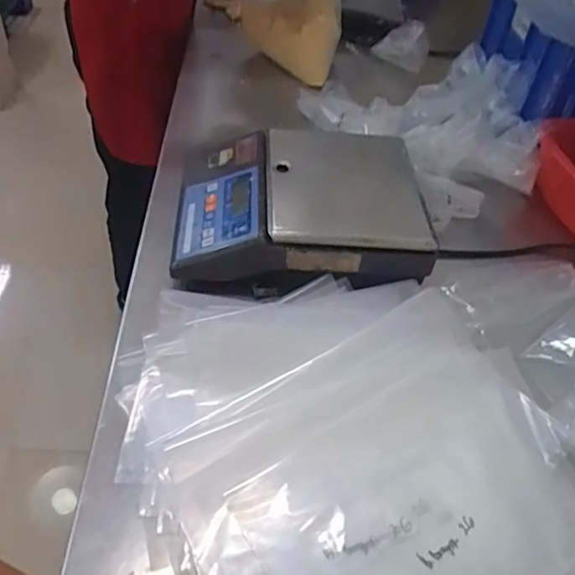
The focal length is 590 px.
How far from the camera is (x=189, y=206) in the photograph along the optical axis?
0.784 metres

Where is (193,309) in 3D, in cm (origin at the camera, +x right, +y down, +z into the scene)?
(-10.4, 2.4, 64.7)

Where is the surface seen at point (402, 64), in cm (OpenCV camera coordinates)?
(24.6, -47.5, 125.5)

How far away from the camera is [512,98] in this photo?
1016 mm

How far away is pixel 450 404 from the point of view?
61.3 centimetres

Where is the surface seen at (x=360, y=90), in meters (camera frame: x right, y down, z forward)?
(0.165, -0.446, 1.334)

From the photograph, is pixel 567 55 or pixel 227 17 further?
pixel 227 17

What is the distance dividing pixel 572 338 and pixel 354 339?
28.2cm

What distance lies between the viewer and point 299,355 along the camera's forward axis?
615 millimetres

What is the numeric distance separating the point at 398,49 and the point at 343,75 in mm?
157

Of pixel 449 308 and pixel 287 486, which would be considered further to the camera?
pixel 449 308

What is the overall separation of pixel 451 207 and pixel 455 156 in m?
0.095

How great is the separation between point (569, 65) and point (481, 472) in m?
0.672

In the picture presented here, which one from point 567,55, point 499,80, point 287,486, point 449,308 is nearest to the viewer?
point 287,486

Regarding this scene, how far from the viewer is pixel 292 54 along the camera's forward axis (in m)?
1.141

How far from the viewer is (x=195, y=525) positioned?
1.686ft

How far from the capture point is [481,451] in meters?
0.582

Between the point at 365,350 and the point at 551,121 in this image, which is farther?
the point at 551,121

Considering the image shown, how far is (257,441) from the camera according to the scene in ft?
1.819

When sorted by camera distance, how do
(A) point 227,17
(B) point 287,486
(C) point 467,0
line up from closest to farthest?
(B) point 287,486 < (A) point 227,17 < (C) point 467,0

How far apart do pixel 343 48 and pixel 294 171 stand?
561 millimetres

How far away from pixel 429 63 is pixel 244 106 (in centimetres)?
42.4

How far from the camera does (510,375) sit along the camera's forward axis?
0.653 m
